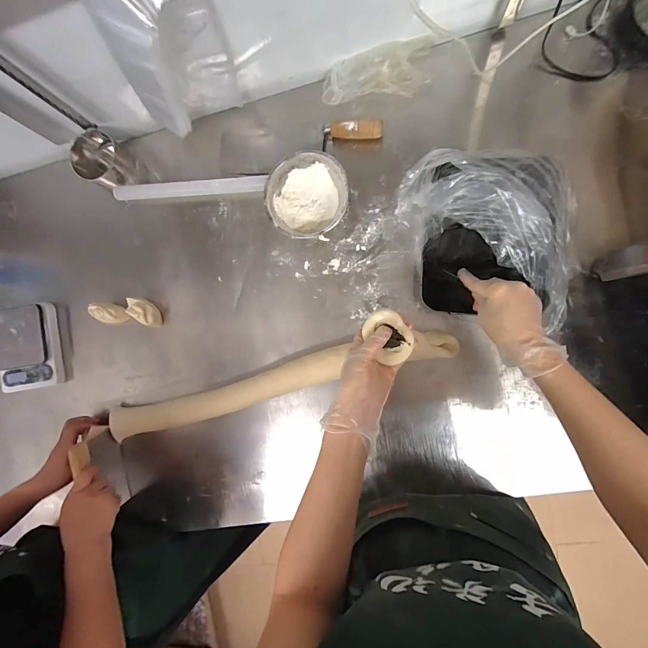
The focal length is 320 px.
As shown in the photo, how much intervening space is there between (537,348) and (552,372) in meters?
0.03

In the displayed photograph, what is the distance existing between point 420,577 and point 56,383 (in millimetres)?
752

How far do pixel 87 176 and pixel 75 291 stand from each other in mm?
245

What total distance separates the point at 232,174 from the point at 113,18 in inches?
10.54

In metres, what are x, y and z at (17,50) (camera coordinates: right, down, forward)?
(-0.442, -0.394, 0.464)

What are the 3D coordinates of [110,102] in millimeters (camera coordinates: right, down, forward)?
(-416, -432, 625)

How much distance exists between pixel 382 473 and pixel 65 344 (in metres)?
0.71

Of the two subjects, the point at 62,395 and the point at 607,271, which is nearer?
the point at 607,271

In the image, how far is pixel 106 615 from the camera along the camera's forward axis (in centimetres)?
43.3

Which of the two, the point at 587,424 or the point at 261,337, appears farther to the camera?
the point at 261,337

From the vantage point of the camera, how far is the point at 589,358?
0.53 m

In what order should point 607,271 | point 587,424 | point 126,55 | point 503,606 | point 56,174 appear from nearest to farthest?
point 503,606, point 587,424, point 126,55, point 607,271, point 56,174

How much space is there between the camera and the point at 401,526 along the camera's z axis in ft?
1.46

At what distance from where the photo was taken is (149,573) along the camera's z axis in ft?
1.88

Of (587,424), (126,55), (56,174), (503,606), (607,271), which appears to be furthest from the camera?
(56,174)

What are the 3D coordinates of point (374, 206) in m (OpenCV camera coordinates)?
(0.091, -0.214, 0.585)

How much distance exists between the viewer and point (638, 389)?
1.724ft

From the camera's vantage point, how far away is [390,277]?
582 millimetres

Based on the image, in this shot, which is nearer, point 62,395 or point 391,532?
point 391,532

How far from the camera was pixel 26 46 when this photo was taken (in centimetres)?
47.6

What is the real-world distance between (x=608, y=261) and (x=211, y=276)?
0.68 metres

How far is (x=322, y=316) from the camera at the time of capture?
1.965 feet

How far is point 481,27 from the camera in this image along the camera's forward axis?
0.55 metres
